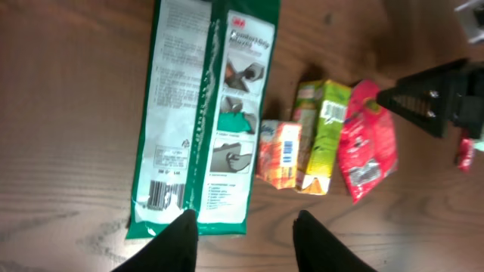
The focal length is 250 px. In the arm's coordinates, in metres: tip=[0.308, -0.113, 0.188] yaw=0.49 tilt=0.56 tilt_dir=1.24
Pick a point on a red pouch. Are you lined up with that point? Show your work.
Red pouch: at (367, 149)
Where the gripper would land: (171, 153)
Offset right in the image: about 0.280 m
Offset up in the image: about -0.008 m
Image right, in the arm's axes = (cos(yaw), sin(yaw)) = (cos(0.49), sin(0.49)) = (0.882, 0.471)
Image up, in the arm's axes = (-sin(yaw), cos(yaw)) = (-0.471, 0.882)
Move = offset right * image right + offset up * image up = 0.280 * (0.882, 0.471) + (-0.008) * (-0.471, 0.882) = (0.251, 0.125) m
Target = tip + move = (0.308, -0.113) + (0.251, 0.125) = (0.559, 0.012) m
Length of the move = sqrt(0.251^2 + 0.125^2) = 0.280 m
Lined up (within 0.02 m)? 0.280 >= 0.02, so no
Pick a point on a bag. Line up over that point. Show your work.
Bag: at (214, 35)
Where the gripper would land: (171, 153)
Offset right in the image: about 0.046 m
Offset up in the image: about 0.126 m
Image right, in the arm's axes = (cos(yaw), sin(yaw)) = (cos(0.49), sin(0.49)) = (0.882, 0.471)
Image up, in the arm's axes = (-sin(yaw), cos(yaw)) = (-0.471, 0.882)
Move = offset right * image right + offset up * image up = 0.046 * (0.882, 0.471) + 0.126 * (-0.471, 0.882) = (-0.019, 0.133) m
Target = tip + move = (0.308, -0.113) + (-0.019, 0.133) = (0.289, 0.020) m
Length of the move = sqrt((-0.019)^2 + 0.133^2) = 0.134 m
Already lined up (within 0.02 m)? 0.134 >= 0.02, so no
